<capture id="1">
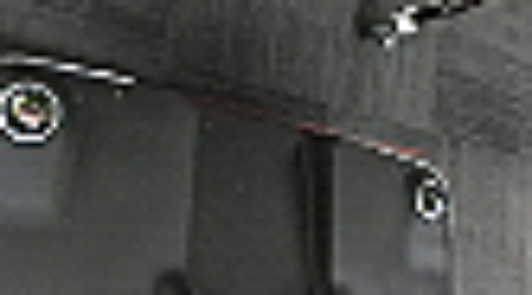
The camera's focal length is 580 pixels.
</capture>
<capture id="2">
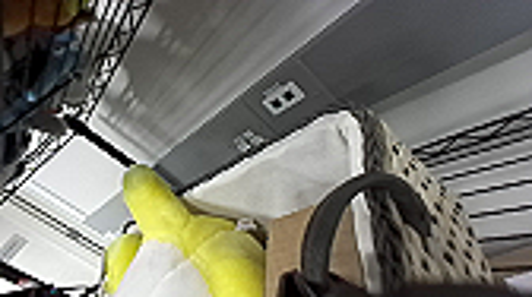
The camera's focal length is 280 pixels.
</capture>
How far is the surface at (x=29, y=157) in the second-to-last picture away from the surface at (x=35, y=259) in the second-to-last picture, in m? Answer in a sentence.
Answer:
In the real scene, the surface at (x=29, y=157) in the second-to-last picture and the surface at (x=35, y=259) in the second-to-last picture are separated by 0.092 meters, point to point.
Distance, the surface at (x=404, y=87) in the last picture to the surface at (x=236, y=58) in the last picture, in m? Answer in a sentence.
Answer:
Between the surface at (x=404, y=87) in the last picture and the surface at (x=236, y=58) in the last picture, the distance is 0.255 meters.
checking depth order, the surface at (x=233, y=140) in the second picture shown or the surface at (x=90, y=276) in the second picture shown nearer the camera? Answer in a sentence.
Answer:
Measured from the camera, the closer of the surface at (x=233, y=140) in the second picture shown and the surface at (x=90, y=276) in the second picture shown is the surface at (x=233, y=140) in the second picture shown.
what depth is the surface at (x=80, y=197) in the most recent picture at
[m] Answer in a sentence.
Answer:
Along the camera's viewing axis, the surface at (x=80, y=197) in the most recent picture is 1.172 meters out.
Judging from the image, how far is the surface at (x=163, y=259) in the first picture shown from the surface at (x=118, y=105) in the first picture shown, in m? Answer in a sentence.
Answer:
The surface at (x=163, y=259) in the first picture shown and the surface at (x=118, y=105) in the first picture shown sit about 0.161 meters from each other.
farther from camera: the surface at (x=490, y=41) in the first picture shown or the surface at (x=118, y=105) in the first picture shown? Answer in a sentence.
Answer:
Of the surface at (x=490, y=41) in the first picture shown and the surface at (x=118, y=105) in the first picture shown, the more remote from the camera is the surface at (x=490, y=41) in the first picture shown.
